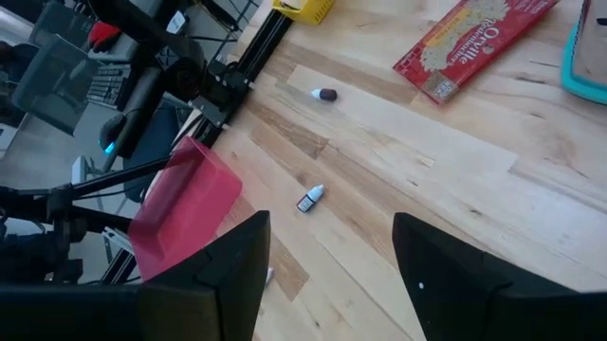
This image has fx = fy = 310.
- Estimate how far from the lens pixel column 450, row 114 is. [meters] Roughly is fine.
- 0.38 meters.
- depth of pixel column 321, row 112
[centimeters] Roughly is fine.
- 52 centimeters.
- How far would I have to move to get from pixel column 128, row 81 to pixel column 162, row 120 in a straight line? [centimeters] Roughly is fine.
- 65 centimeters.
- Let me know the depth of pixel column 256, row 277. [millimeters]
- 87 millimeters.
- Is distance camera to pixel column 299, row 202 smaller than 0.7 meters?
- Yep.
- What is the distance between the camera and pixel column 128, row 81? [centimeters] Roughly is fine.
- 98 centimeters.
